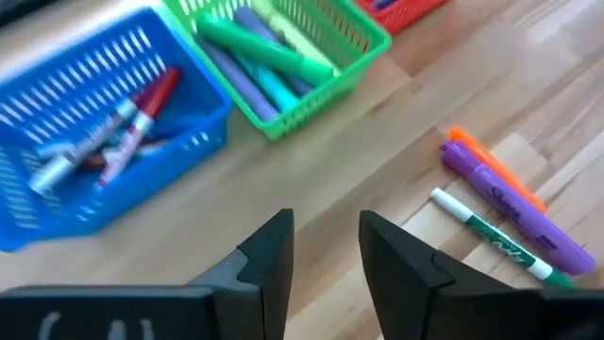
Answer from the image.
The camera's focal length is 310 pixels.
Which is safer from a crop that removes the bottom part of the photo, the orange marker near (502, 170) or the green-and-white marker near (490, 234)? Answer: The orange marker
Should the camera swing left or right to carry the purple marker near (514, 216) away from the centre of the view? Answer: Left
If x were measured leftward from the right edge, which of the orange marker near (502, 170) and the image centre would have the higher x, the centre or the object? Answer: The centre
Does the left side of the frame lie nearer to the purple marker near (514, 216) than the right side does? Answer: No
